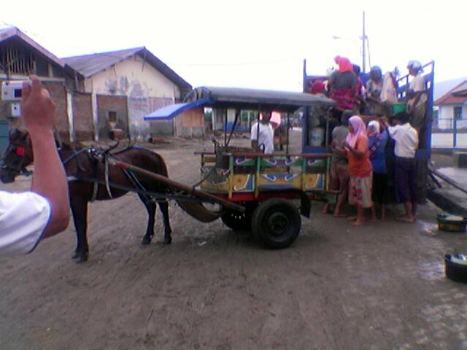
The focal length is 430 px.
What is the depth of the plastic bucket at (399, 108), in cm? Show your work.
Opposite edges: (393, 108), (407, 108)
Real size ~ 26.8 cm
Size in pixels = 407 - 393 = 14 px
Depth = focal length * real size / size in pixels = 430 * 26.8 / 14 = 823.1 cm
